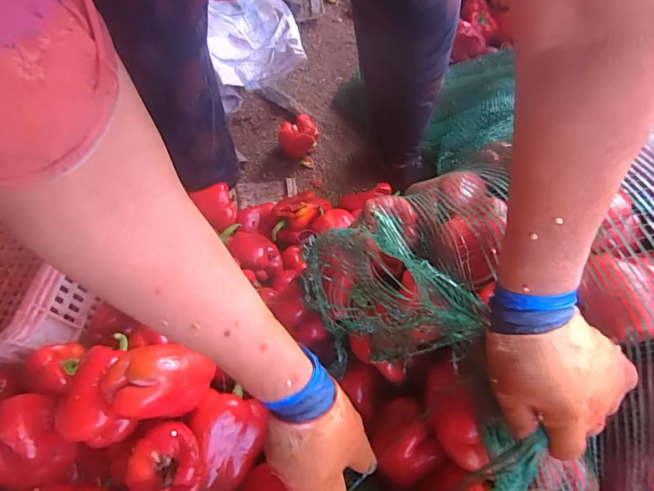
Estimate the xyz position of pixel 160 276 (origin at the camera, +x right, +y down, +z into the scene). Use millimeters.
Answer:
(-106, 20, 255)

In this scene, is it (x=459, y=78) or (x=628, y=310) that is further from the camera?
(x=459, y=78)

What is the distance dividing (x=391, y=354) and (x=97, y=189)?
0.296 meters

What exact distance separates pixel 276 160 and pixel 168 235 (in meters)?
0.764

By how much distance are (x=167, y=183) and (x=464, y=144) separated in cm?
70.8

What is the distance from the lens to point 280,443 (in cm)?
34.0

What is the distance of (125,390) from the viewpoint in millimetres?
401

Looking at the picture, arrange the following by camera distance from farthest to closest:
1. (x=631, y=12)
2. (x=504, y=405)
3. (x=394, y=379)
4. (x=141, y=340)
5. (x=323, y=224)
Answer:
1. (x=323, y=224)
2. (x=141, y=340)
3. (x=394, y=379)
4. (x=504, y=405)
5. (x=631, y=12)

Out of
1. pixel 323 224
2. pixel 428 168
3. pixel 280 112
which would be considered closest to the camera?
pixel 323 224

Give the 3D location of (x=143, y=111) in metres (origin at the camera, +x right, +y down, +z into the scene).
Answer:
(-0.116, -0.085, 0.253)

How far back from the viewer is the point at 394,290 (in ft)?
1.221

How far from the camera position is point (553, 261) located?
274 mm

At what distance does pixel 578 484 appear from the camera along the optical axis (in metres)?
0.343

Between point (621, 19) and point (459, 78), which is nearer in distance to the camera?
point (621, 19)

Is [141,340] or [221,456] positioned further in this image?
[141,340]

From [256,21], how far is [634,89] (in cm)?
72.6

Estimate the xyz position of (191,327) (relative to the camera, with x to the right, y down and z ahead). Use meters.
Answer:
(-0.094, 0.057, 0.276)

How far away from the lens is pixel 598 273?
0.327 m

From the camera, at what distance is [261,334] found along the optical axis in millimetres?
306

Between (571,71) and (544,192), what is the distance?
0.076m

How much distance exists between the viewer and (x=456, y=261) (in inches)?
15.28

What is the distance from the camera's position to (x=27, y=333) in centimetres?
52.5

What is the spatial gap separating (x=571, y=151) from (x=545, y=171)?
2.0 cm
